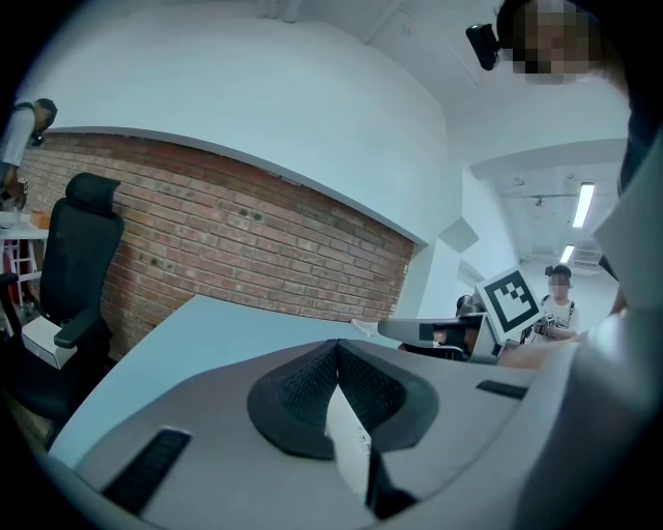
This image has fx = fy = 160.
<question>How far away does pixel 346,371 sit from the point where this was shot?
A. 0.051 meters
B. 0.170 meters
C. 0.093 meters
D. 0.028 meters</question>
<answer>C.</answer>
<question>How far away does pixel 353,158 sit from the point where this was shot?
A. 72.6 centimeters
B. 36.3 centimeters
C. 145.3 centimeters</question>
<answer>A.</answer>
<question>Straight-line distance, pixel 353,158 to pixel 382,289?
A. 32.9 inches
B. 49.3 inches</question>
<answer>A.</answer>
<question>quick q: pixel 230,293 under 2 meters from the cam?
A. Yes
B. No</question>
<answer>A.</answer>
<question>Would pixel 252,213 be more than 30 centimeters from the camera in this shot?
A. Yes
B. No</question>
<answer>A.</answer>
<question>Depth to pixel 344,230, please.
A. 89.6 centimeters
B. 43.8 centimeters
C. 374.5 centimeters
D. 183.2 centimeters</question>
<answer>A.</answer>
